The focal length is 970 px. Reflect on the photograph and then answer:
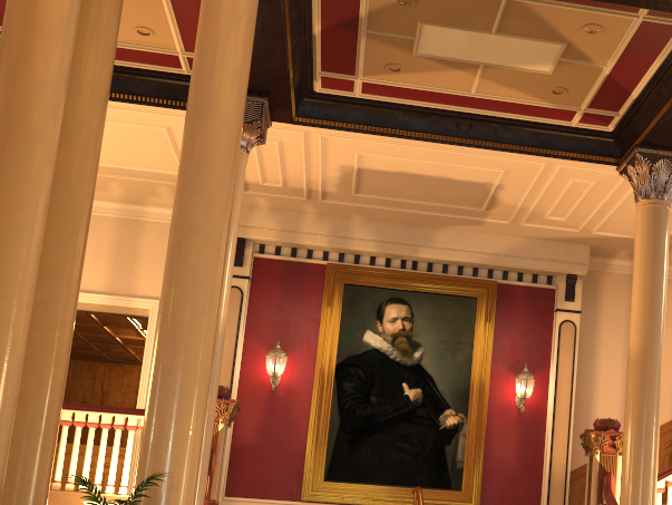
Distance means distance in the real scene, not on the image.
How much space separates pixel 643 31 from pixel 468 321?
22.0 feet

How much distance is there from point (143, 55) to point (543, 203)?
17.9 ft

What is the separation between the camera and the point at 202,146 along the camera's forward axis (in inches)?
246

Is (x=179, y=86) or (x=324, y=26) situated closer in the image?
(x=324, y=26)

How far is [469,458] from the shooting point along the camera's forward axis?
13650 mm

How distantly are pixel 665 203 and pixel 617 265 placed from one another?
5300 millimetres

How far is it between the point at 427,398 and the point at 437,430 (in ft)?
1.63

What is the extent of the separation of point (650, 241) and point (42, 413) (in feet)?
20.1

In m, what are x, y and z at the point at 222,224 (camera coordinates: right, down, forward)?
(-0.68, -0.16, 6.19)

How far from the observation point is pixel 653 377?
909cm

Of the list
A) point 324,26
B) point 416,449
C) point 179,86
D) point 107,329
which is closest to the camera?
point 324,26

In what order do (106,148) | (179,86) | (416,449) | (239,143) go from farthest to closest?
(416,449)
(106,148)
(179,86)
(239,143)

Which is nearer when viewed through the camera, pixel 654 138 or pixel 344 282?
pixel 654 138

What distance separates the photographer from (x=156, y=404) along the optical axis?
19.2ft

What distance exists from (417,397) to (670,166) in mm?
5676

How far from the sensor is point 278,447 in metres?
13.7

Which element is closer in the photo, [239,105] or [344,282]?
[239,105]

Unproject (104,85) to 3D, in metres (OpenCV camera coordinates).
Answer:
(-1.40, -1.00, 6.46)

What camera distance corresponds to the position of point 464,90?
970 centimetres

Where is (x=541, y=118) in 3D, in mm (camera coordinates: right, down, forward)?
(2098, -1378, 10043)

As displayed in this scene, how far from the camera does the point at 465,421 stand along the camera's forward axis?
1382cm

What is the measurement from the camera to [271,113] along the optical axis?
10047 millimetres

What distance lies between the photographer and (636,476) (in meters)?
8.83
